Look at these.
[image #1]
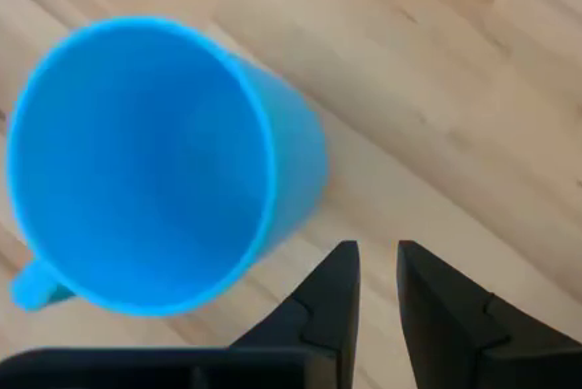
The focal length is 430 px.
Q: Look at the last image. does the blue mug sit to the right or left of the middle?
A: left
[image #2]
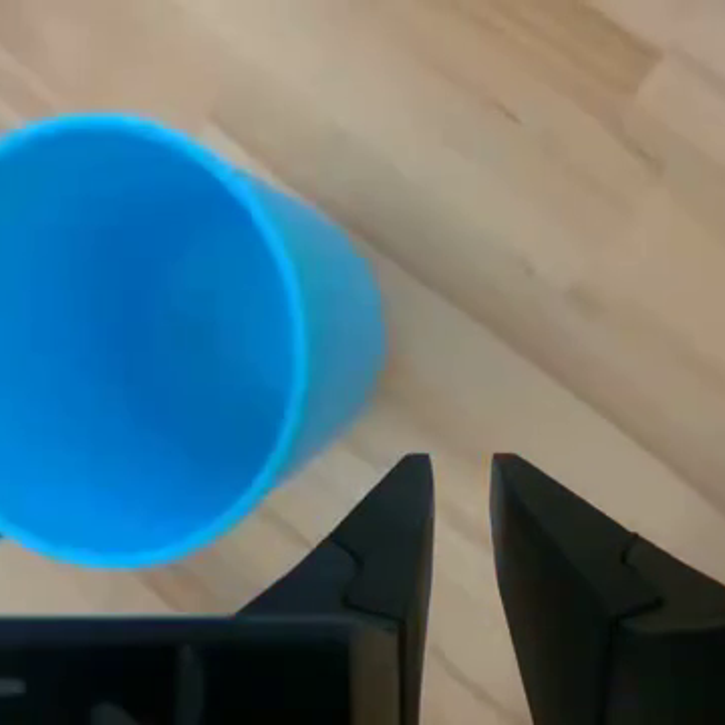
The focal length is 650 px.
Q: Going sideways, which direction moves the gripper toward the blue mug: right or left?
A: left
